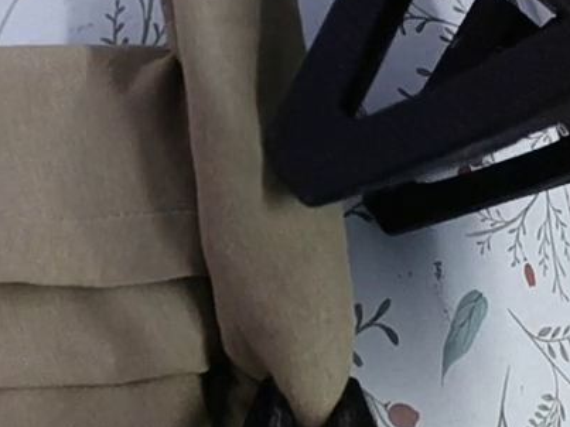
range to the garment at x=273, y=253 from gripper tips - 3.7cm.
